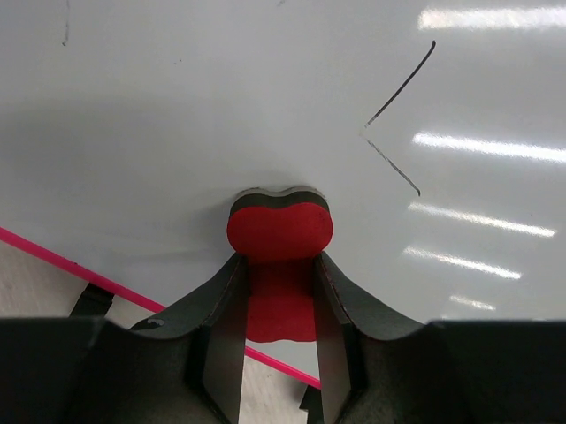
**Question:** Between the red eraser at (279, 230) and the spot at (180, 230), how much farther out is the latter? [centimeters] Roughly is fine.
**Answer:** 2

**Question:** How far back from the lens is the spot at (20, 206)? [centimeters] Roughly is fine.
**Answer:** 15

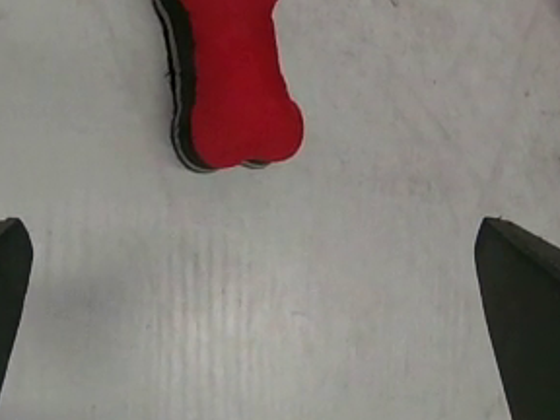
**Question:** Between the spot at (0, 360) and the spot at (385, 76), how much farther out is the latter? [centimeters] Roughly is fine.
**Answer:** 15

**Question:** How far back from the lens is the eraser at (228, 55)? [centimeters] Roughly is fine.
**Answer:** 24

